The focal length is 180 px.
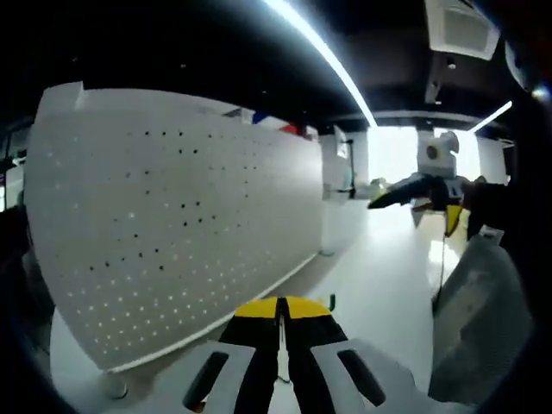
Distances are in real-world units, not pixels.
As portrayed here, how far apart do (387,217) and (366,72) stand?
3007 millimetres

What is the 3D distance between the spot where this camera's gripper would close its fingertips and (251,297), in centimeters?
27.9

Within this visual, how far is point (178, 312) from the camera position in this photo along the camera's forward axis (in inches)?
8.83

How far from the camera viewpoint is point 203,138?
9.75 inches

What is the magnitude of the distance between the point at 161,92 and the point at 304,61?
232.7cm

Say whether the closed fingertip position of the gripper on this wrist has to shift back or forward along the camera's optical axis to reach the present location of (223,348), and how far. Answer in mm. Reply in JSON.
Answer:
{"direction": "back", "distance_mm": 73}

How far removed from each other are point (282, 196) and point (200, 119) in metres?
0.250

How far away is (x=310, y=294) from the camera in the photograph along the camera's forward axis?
388mm

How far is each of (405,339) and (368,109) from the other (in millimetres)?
4465

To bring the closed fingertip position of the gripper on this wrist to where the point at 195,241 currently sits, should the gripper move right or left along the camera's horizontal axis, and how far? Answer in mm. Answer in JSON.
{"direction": "left", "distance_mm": 123}

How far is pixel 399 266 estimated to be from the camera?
1.464ft

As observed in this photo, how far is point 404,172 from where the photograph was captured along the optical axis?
424.6 cm

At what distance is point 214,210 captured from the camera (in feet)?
0.914

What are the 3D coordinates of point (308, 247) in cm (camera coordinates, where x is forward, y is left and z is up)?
(55.9, -9.1, -11.2)

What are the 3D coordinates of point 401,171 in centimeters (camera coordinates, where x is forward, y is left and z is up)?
(430.6, -349.8, 113.8)

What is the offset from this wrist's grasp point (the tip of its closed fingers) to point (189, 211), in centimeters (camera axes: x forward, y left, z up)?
(11.9, 12.6, 5.0)

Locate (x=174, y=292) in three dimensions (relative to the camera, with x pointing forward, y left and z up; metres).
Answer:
(0.222, 0.155, -0.122)

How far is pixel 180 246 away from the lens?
0.766 ft

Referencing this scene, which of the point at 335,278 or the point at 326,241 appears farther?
the point at 326,241

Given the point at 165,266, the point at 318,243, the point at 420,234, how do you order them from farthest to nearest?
the point at 420,234, the point at 318,243, the point at 165,266

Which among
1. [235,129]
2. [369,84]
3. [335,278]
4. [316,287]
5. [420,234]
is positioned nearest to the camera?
[235,129]

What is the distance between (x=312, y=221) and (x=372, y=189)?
330.2 centimetres

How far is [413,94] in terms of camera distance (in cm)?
266.5

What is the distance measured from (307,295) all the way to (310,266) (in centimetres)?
14.4

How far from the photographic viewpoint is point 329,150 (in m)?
5.026

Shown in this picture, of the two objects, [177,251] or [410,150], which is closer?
[177,251]
